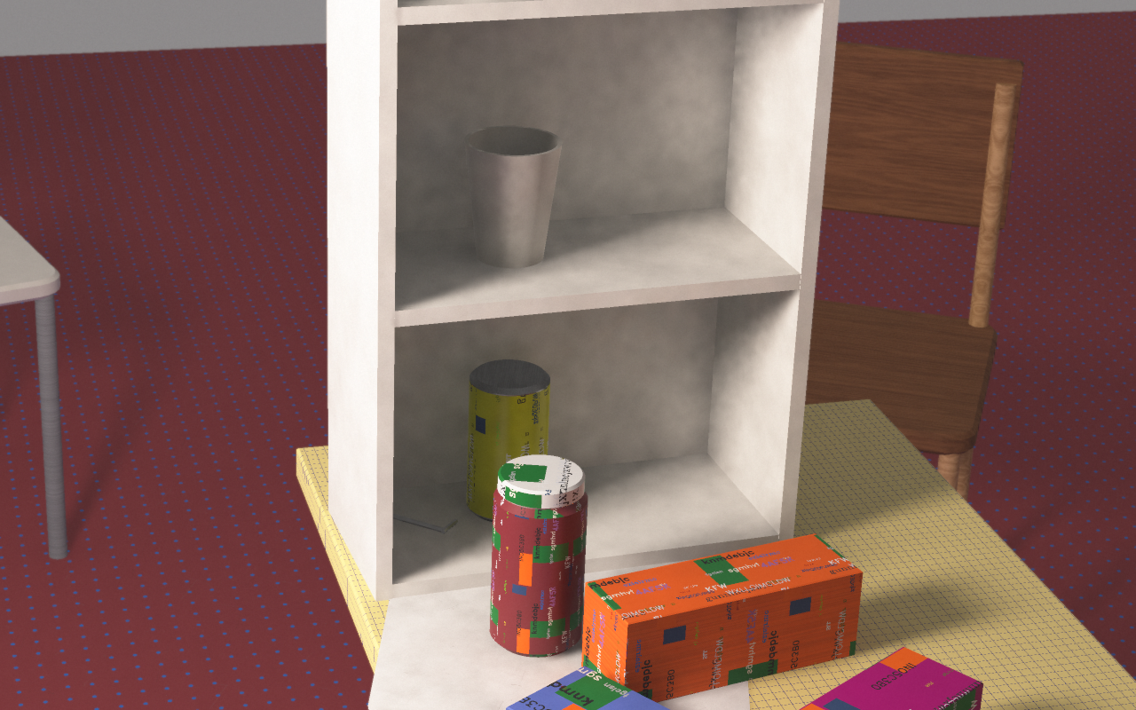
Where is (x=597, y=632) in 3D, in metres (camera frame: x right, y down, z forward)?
(0.022, 0.203, 1.716)

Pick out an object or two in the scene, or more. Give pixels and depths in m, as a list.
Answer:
- can [503,424]: 1.891 m

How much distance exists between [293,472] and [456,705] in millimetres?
2225

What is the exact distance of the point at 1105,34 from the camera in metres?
6.608

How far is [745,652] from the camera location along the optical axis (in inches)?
68.10

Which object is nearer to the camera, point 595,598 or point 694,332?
point 595,598

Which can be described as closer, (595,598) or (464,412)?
(595,598)

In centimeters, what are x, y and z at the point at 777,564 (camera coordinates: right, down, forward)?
(15.6, 15.7, 175.7)

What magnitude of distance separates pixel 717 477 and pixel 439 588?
0.302 metres

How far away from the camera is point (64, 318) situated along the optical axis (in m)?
4.450

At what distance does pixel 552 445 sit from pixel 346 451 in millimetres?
212

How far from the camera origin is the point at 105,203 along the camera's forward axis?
16.514 ft

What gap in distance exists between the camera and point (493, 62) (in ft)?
6.096

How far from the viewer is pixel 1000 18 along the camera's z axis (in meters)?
6.723

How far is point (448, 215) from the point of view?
189.7 cm

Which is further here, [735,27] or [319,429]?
[319,429]

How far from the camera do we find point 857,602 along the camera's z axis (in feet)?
5.782

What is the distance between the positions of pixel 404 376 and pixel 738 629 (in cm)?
38.9
